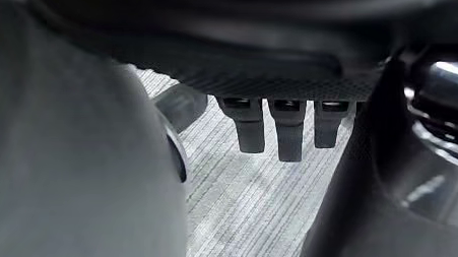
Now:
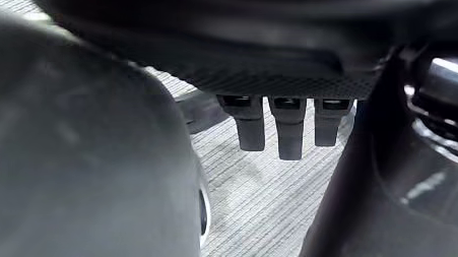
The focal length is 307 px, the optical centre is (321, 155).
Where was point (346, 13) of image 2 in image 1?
on the gripper
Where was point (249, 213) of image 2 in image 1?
[252, 199]
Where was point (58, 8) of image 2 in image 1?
on the gripper
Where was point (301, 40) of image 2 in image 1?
on the gripper
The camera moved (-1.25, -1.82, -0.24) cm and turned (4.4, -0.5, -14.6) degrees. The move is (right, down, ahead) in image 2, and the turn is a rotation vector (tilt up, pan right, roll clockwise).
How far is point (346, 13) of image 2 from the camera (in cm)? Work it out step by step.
Match in image 1: it moves with the camera, so can't triangulate
Depth by eye ≈ 5.3 cm
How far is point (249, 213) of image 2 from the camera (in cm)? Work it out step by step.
Match in image 1: (252, 199)
Lens distortion: small
Without the rotation = (252, 199) rotated by (-4.4, 0.5, 14.6) degrees = (242, 204)
Parallax in y = 204 - 213 = -9 px, too small to triangulate
Depth by eye ≈ 61.6 cm
